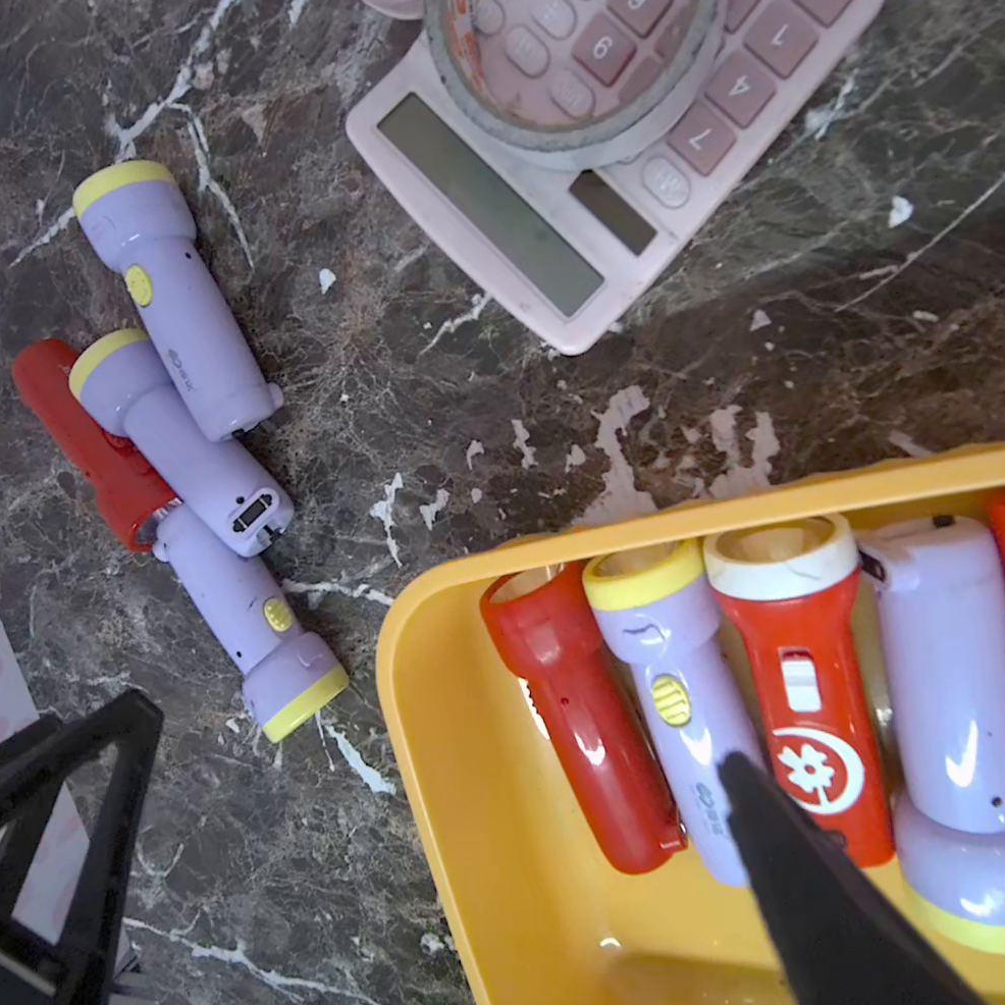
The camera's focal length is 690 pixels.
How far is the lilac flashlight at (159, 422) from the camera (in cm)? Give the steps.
Real span: about 13.0 cm
Opposite edges: (92, 346), (268, 545)
Span in pixels = sqrt((268 - 92)^2 + (545 - 346)^2) = 266 px
Distance from the camera = focal length * real span / span in pixels = 690 * 13.0 / 266 = 33.7 cm
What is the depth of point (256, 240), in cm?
32.5
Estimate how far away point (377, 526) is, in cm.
31.0
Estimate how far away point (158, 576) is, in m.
0.402
